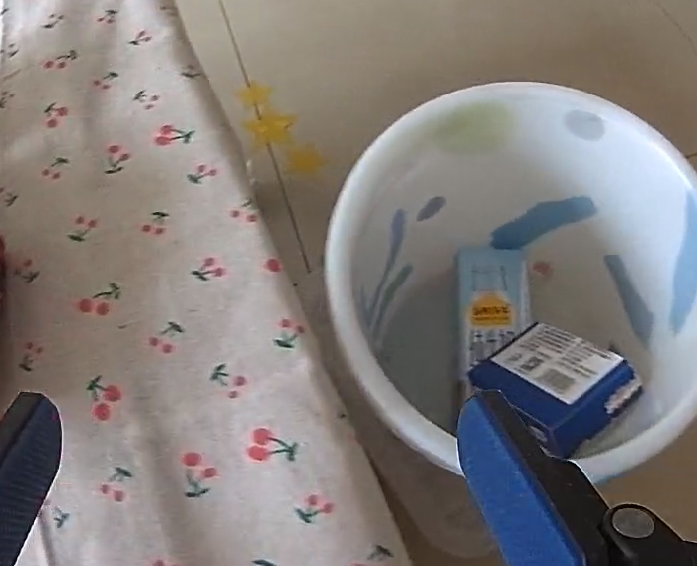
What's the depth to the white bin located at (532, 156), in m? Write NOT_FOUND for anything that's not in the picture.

Approximately 0.320 metres.

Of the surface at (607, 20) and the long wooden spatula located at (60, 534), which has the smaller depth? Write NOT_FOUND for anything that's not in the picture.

NOT_FOUND

